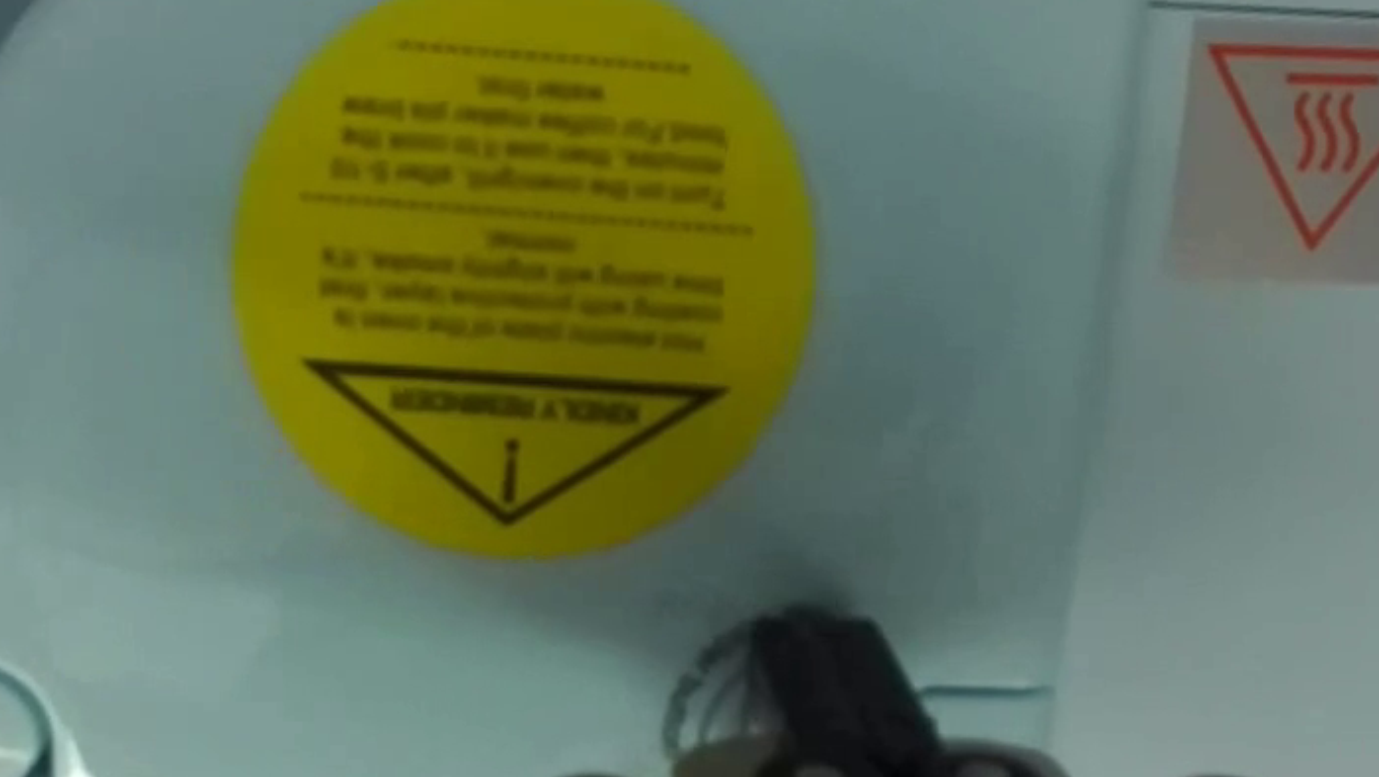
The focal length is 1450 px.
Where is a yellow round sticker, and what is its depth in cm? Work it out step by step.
Location: (522, 208)
Edges: (234, 262), (811, 262)
Size in the image = 811 − 234 = 577 px
Physical size ≈ 6.4 cm
Depth = focal length × physical size ÷ size in the image = 1450 × 6.4 ÷ 577 = 16.1 cm
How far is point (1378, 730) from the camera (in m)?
0.189
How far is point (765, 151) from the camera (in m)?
0.161
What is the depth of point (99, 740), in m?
0.172
